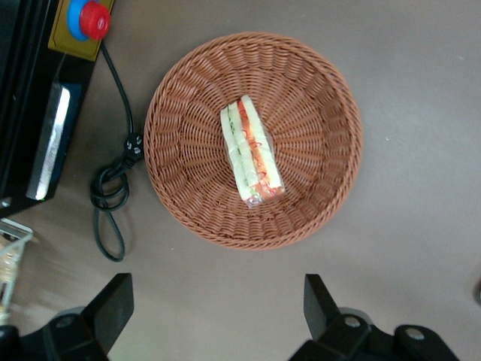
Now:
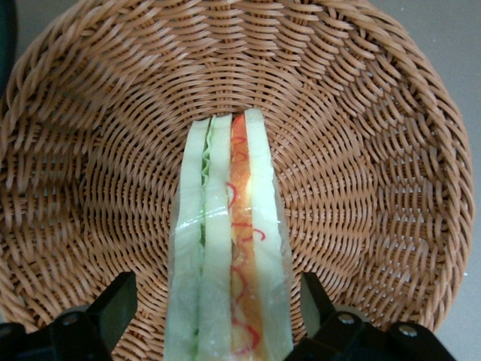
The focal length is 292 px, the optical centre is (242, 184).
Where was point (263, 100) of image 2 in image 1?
[248, 88]
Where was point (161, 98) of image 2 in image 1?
[202, 105]
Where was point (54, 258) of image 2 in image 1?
[182, 190]
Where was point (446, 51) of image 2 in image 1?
[333, 27]
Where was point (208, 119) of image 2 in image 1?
[227, 107]
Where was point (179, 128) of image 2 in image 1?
[215, 115]
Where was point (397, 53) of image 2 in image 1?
[295, 51]
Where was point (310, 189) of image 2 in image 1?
[285, 122]
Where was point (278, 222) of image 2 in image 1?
[265, 137]
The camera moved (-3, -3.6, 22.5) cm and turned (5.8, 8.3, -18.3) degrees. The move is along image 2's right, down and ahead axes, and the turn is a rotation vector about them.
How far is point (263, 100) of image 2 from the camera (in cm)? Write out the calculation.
Same point in image 1: (248, 88)
Lens distortion: small
Corrected for the turn = (248, 88) rotated by (-5.8, -8.3, 18.3) degrees = (231, 119)
Disparity in x = 231 - 263 = -32 px
Pixels from centre = 231 - 242 = -11 px
Depth = (focal length * move right - pixels from centre * move ahead) / disparity = (292 * (-3) - (-11) * 22.5) / (-32) = (-876 - (-247.5)) / (-32) = -628.5 / (-32) = 19.6 cm
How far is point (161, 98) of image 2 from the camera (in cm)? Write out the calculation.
Same point in image 1: (202, 105)
Lens distortion: small
Corrected for the turn = (202, 105) rotated by (-5.8, -8.3, 18.3) degrees = (183, 119)
Disparity in x = 183 - 161 = 22 px
Pixels from centre = 183 - 242 = -59 px
Depth = (focal length * move right - pixels from centre * move ahead) / disparity = (292 * (-3) - (-59) * 22.5) / 22 = (-876 - (-1327.5)) / 22 = 451.5 / 22 = 20.5 cm
